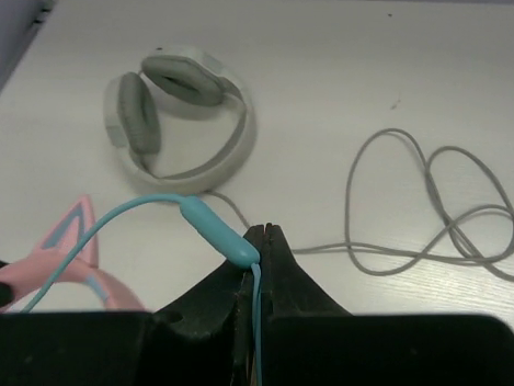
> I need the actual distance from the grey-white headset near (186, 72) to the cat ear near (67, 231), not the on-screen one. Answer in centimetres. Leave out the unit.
32.7
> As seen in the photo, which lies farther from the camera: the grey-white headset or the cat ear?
grey-white headset
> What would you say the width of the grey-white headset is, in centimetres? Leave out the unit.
18.2
